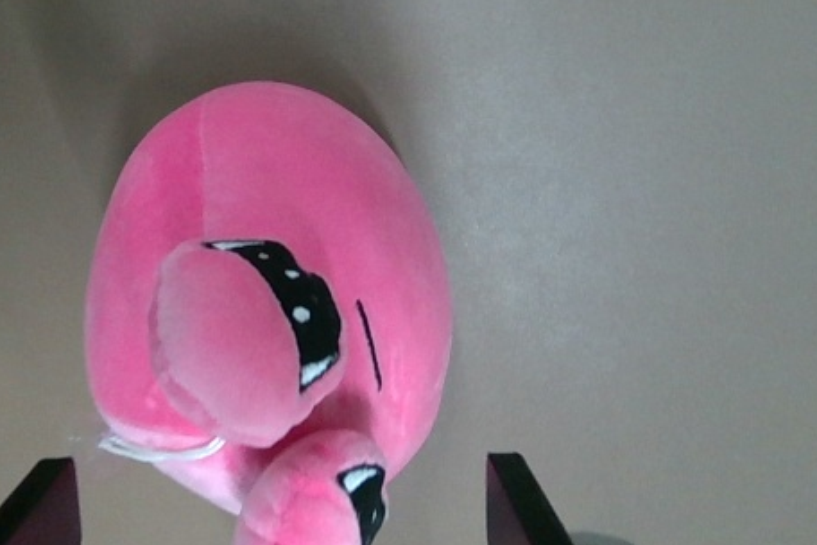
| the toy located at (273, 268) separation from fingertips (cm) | 5.4 |
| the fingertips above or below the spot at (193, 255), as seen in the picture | below |
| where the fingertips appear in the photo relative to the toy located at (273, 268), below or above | below |
